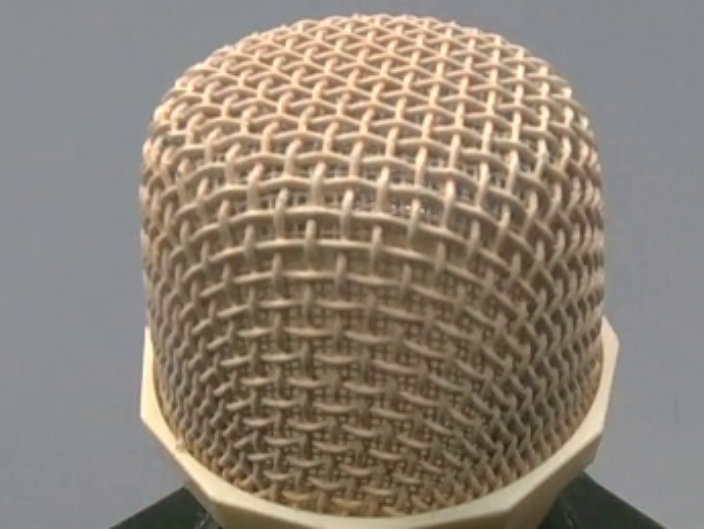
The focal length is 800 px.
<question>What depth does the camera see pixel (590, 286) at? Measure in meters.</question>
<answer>About 0.077 meters</answer>
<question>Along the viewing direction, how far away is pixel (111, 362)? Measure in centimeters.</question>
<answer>About 51.1 centimeters</answer>
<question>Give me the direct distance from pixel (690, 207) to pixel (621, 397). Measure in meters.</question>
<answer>About 0.144 meters</answer>
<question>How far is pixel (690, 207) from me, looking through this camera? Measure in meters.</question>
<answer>About 0.523 meters</answer>
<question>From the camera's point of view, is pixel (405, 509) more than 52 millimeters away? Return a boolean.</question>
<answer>True</answer>
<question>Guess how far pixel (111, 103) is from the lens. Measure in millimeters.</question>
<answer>About 468 millimeters</answer>
